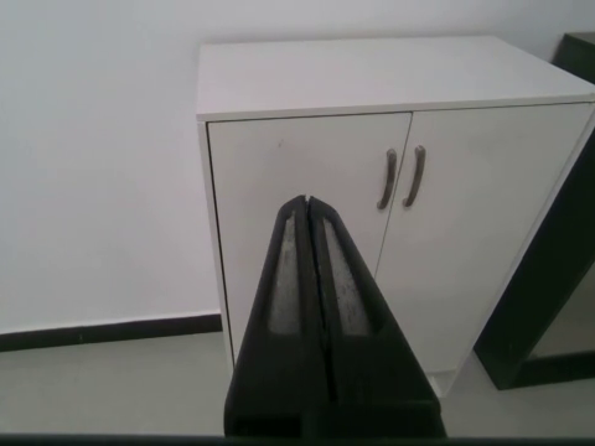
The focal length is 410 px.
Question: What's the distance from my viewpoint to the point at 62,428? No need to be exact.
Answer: about 32 inches

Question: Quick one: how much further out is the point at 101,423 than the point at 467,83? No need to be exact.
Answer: about 15 inches

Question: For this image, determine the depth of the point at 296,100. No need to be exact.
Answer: about 17 inches

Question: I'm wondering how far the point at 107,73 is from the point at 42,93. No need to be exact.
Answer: about 4 inches

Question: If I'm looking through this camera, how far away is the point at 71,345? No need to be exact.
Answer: about 39 inches

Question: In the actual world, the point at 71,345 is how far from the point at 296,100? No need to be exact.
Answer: about 36 inches

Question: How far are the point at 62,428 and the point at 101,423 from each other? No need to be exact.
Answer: about 3 inches

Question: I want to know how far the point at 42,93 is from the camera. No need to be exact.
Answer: about 25 inches

